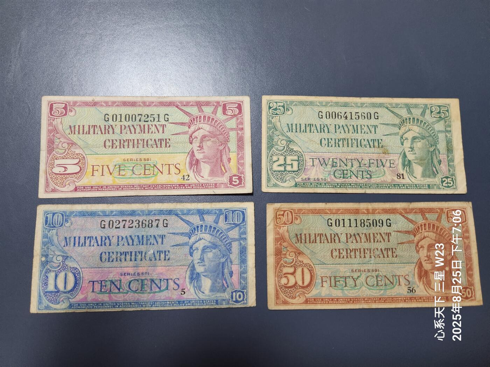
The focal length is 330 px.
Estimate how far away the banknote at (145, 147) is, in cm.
17.1
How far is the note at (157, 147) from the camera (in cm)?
17.1
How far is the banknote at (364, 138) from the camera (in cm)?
17.6
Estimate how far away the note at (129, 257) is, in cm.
16.4
